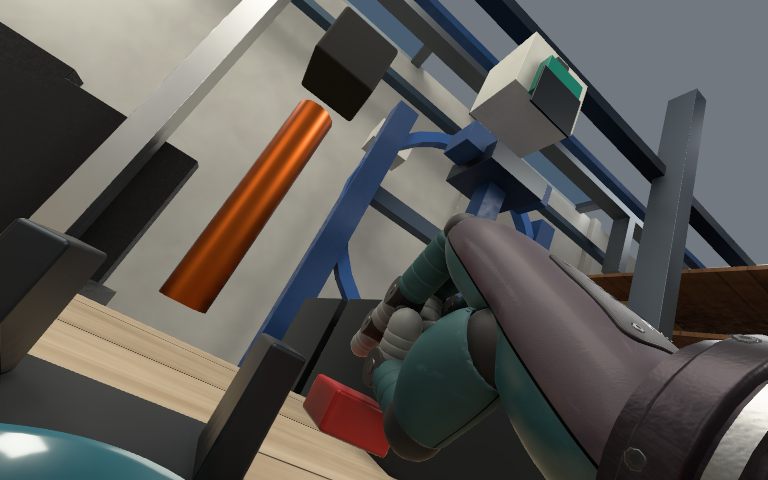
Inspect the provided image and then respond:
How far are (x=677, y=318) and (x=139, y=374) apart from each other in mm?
3697

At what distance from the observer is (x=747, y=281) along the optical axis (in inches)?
82.21

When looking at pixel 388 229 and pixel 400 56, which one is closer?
pixel 388 229

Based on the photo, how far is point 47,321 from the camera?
0.430ft

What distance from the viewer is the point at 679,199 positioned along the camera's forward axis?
6.588ft

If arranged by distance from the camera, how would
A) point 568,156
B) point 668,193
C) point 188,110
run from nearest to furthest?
point 188,110 < point 668,193 < point 568,156

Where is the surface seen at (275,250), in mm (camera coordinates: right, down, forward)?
(-807, 78, 2510)

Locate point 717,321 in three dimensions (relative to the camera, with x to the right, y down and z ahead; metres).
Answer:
(2.563, 0.626, 2.591)

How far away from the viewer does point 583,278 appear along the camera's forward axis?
0.098 metres

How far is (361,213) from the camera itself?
1.525 meters

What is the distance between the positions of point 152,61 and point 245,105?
0.634 metres

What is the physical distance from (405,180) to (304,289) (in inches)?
77.08

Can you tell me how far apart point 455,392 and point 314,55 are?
164 millimetres

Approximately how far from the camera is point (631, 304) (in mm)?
1896

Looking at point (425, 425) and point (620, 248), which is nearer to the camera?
point (425, 425)

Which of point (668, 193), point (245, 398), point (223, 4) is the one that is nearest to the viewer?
point (245, 398)

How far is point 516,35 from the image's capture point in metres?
1.838

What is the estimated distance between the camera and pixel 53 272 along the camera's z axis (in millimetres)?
112

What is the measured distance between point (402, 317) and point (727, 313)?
342.8 centimetres

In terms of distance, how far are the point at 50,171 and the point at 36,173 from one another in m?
0.031

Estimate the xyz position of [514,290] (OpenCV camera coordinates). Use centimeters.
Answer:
(3.6, 1.4, 9.2)

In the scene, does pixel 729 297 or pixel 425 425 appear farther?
pixel 729 297

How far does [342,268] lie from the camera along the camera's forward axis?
1474 millimetres
